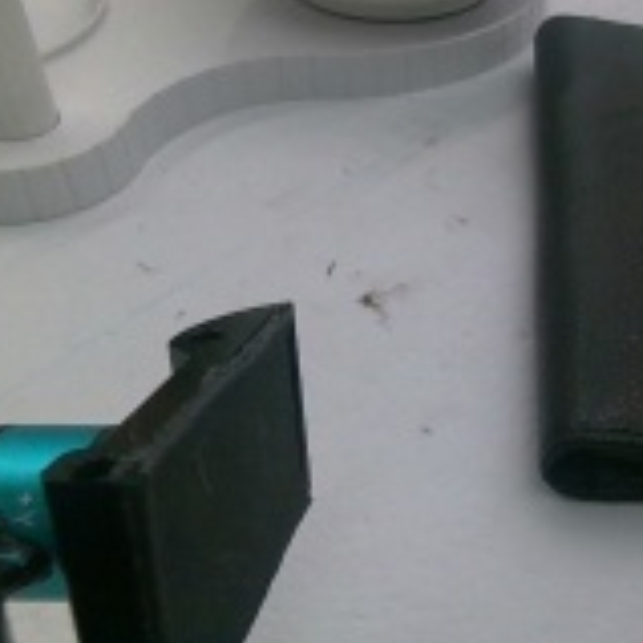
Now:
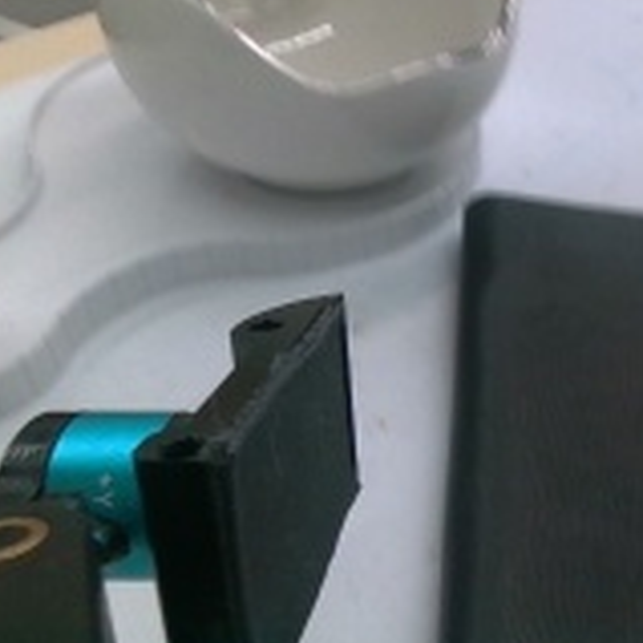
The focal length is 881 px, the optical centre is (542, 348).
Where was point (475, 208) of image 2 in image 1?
[547, 26]
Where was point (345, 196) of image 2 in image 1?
[414, 21]
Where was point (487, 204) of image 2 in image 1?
[559, 22]
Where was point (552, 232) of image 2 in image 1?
[629, 49]
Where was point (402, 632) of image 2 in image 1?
[497, 398]
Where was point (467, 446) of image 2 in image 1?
[557, 226]
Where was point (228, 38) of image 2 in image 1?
out of view
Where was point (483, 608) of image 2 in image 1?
[586, 357]
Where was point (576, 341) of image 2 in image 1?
out of view
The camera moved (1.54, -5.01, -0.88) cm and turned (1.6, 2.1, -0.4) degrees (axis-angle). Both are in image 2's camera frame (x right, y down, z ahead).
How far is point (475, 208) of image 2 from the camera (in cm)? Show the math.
Same point in image 1: (547, 26)
Lens distortion: small
With the camera's turn undone = (547, 26) rotated by (-1.6, -2.1, 0.4) degrees = (517, 53)
Parallax in y = 53 − 208 = -155 px
Pixels from centre = 53 − 348 = -295 px
Depth = (focal length × move down − pixels from centre × move ahead) / parallax = (881 × (-5.01) − (-295) × (-0.88)) / (-155) = (-4413.81 − 259.6) / (-155) = -4673.41 / (-155) = 30.2 cm
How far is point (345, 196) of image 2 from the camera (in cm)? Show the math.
Same point in image 1: (414, 21)
Lens distortion: small
With the camera's turn undone = (414, 21) rotated by (-1.6, -2.1, 0.4) degrees = (384, 46)
Parallax in y = 46 − 196 = -150 px
Pixels from centre = 46 − 348 = -302 px
Depth = (focal length × move down − pixels from centre × move ahead) / parallax = (881 × (-5.01) − (-302) × (-0.88)) / (-150) = (-4413.81 − 265.76) / (-150) = -4679.57 / (-150) = 31.2 cm
